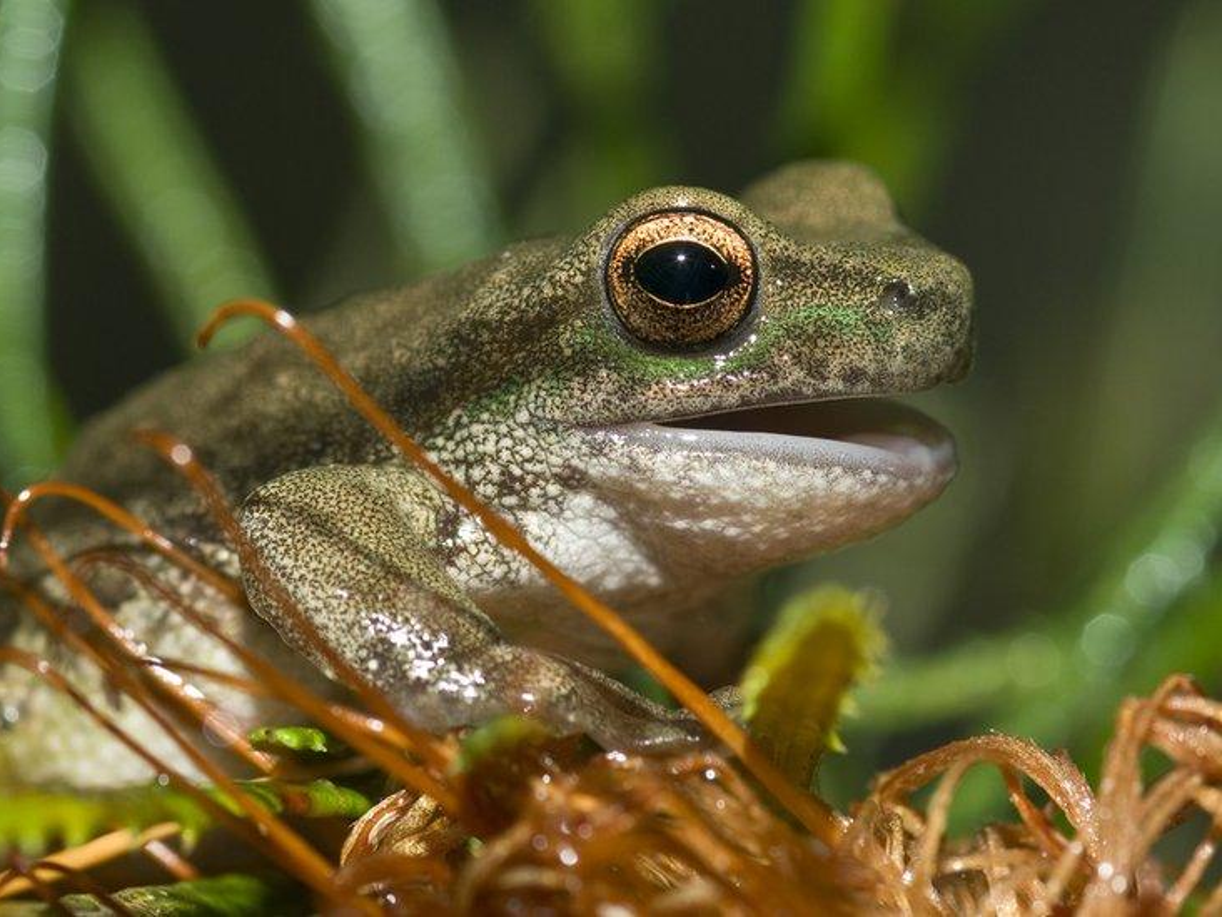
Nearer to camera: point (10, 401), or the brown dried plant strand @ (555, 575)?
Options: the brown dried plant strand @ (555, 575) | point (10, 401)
the brown dried plant strand @ (555, 575)
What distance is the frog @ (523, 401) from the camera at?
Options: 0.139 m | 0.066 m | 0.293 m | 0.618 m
0.066 m
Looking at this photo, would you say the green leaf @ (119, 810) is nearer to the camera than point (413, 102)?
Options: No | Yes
Yes
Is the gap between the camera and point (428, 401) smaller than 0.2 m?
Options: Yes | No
Yes
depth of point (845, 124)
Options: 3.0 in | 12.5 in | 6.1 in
3.0 in
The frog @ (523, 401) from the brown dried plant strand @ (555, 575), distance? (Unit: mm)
10 mm
